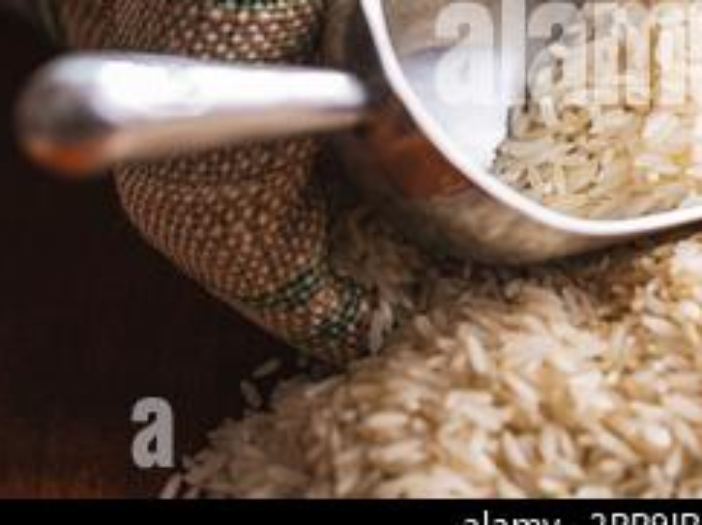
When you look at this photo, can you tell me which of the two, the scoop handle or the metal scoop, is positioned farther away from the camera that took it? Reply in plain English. Looking at the scoop handle and the metal scoop, the one further back is the metal scoop.
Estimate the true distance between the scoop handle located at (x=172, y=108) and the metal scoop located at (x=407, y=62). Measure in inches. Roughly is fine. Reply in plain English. The estimated distance from the metal scoop located at (x=407, y=62) to the scoop handle located at (x=172, y=108) is 3 in.
